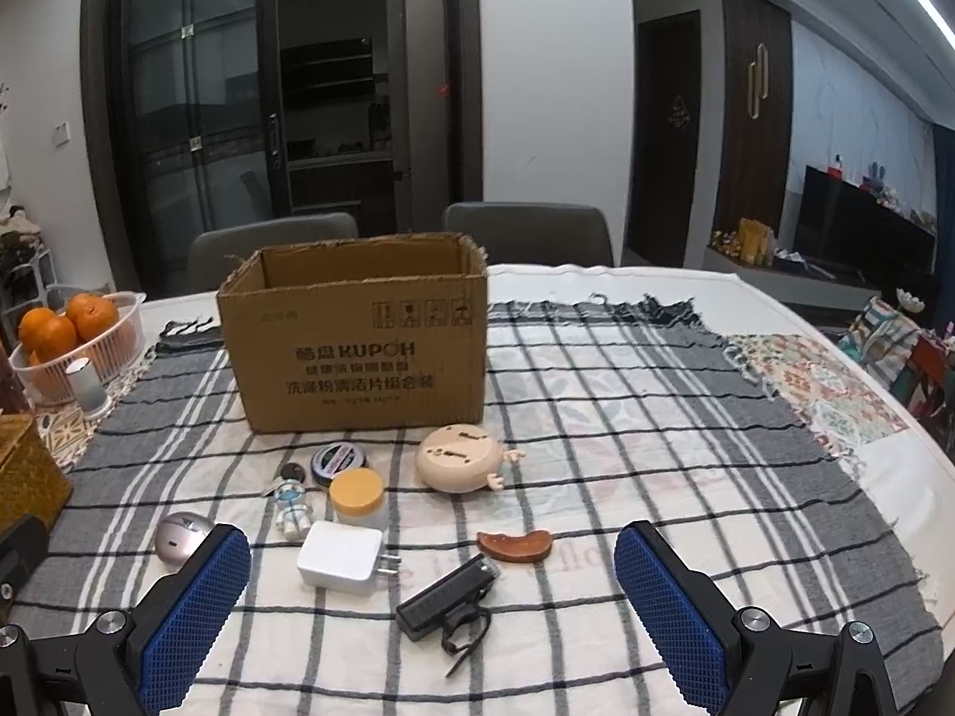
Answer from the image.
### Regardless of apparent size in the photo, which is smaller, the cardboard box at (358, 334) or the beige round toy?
the beige round toy

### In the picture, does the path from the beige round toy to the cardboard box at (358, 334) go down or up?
up

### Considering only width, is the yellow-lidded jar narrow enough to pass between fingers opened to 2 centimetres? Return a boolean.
false

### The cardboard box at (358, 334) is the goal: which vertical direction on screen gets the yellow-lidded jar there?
up

